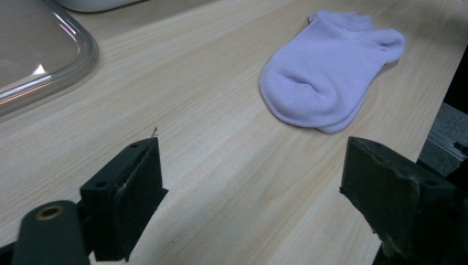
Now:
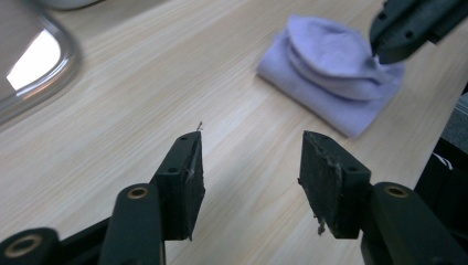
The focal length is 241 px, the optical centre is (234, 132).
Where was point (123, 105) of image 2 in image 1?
[136, 100]
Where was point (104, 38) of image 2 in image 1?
[119, 40]
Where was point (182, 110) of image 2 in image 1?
[193, 108]
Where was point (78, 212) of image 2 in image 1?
hidden
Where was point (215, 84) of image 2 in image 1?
[224, 87]
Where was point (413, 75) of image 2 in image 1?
[399, 91]
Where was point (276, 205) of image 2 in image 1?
[282, 199]
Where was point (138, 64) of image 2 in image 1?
[151, 65]
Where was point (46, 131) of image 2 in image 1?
[61, 119]
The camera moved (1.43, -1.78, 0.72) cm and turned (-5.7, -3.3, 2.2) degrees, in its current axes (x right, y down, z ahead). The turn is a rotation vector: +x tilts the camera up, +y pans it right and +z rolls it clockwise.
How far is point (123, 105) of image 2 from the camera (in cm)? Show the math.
In image 1: (136, 100)
Lens distortion: small
With the camera's turn undone = (136, 100) rotated by (5.7, 3.3, -2.2) degrees = (149, 80)
Disparity in x = 149 − 123 = 26 px
Pixels from centre = 149 − 234 = -85 px
Depth = (focal length × move right − pixels from centre × move ahead) ÷ disparity = (241 × 1.43 − (-85) × 0.72) ÷ 26 = (344.63 − (-61.2)) ÷ 26 = 405.83 ÷ 26 = 15.6 cm
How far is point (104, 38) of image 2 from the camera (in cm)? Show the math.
In image 1: (119, 40)
Lens distortion: small
With the camera's turn undone = (119, 40) rotated by (5.7, 3.3, -2.2) degrees = (127, 19)
Disparity in x = 127 − 104 = 23 px
Pixels from centre = 127 − 234 = -107 px
Depth = (focal length × move right − pixels from centre × move ahead) ÷ disparity = (241 × 1.43 − (-107) × 0.72) ÷ 23 = (344.63 − (-77.04)) ÷ 23 = 421.67 ÷ 23 = 18.3 cm
